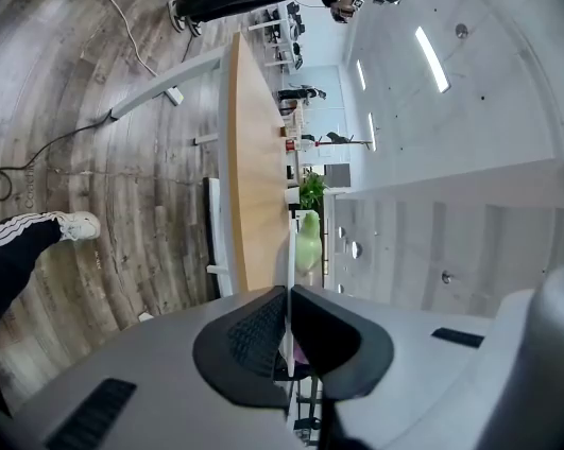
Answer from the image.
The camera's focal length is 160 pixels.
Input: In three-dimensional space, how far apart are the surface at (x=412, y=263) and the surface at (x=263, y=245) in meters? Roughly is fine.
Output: Around 4.46 meters.
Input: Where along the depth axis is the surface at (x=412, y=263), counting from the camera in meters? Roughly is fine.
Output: About 3.34 meters.
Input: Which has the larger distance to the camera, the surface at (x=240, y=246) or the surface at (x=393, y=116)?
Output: The surface at (x=393, y=116) lies farther out.
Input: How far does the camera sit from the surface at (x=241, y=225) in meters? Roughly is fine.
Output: Close to 0.38 meters.
